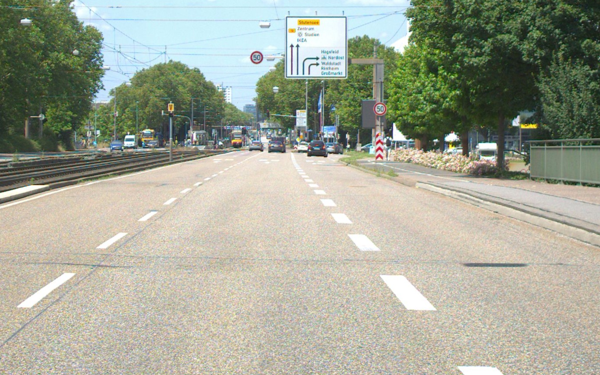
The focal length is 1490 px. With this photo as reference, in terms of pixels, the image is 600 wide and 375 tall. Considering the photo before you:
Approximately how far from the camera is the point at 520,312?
1281 cm

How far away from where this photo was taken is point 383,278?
1540cm

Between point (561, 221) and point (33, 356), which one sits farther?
point (561, 221)

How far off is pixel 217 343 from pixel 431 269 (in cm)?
612

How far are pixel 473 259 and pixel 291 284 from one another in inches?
139

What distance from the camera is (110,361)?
9892mm

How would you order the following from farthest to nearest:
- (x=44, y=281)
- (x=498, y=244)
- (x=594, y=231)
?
(x=594, y=231) → (x=498, y=244) → (x=44, y=281)

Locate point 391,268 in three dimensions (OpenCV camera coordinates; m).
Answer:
(1.01, 0.89, 16.63)

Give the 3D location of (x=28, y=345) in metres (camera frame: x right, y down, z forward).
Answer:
(-1.92, 1.11, 10.55)

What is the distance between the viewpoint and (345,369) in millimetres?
9654

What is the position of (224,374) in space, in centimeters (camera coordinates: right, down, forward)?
(-47, 116, 934)

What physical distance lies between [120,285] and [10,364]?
203 inches

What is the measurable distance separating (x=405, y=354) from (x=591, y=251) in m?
9.32

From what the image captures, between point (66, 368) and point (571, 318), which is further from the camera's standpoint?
point (571, 318)

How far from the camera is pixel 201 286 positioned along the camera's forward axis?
1462 centimetres

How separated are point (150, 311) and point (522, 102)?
38558 mm

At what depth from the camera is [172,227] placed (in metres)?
23.2

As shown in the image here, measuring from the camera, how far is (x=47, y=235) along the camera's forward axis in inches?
819

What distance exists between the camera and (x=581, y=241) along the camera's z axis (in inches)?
837

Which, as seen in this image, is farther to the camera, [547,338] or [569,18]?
[569,18]

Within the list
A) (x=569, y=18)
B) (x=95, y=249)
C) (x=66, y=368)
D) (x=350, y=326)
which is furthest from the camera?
(x=569, y=18)

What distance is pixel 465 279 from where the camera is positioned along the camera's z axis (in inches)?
611

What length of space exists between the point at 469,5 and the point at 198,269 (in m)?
30.5
